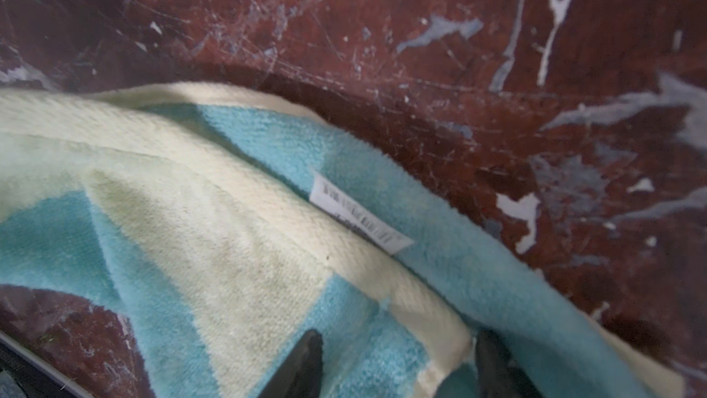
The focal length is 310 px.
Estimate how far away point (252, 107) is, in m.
0.095
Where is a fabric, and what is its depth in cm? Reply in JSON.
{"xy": [132, 198], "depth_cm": 11.5}
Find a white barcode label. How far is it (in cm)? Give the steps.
Pixel: (327, 196)
Edge pixels: (312, 186), (401, 249)
Apparent size = sqrt((401 - 312)^2 + (249 - 186)^2) = 109 px
Real size ≈ 3.1 cm
Distance = focal length * real size / apparent size = 310 * 3.1 / 109 = 8.8 cm
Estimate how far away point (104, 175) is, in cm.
11.4
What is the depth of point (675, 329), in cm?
8.1
